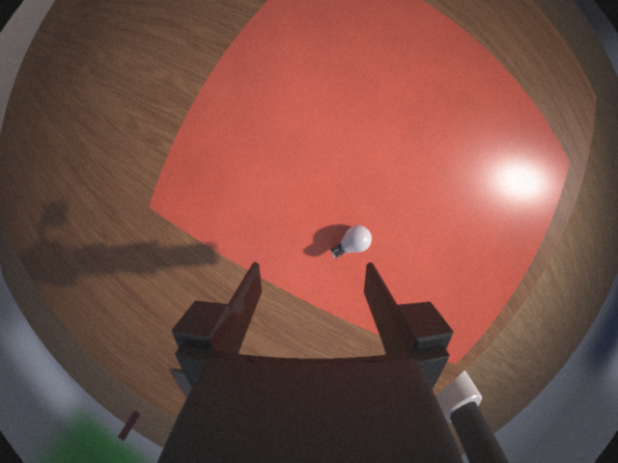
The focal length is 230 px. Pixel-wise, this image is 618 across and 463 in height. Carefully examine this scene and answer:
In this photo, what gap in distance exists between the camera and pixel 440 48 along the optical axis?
0.160 meters

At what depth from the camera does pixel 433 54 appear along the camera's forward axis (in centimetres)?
16.3

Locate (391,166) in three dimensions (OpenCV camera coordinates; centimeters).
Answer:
(7.6, -6.0, 19.6)

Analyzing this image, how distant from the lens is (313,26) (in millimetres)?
162

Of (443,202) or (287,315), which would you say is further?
(287,315)

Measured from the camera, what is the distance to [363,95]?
0.180 meters

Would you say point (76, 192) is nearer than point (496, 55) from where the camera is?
No

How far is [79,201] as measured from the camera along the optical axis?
210 mm

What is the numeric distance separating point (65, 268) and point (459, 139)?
620mm

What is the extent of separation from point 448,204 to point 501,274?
13.9cm

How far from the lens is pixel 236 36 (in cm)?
16.5

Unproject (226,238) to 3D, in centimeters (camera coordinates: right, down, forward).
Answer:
(-8.2, 0.7, 21.6)

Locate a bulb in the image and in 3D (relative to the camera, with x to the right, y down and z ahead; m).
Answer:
(352, 241), at (0.037, 0.009, 0.190)

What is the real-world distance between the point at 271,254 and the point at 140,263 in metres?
0.174

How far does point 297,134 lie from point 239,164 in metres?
0.060

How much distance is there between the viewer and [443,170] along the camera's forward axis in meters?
0.194

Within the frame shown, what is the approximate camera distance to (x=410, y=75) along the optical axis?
17.2cm

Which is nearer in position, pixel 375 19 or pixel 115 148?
pixel 375 19
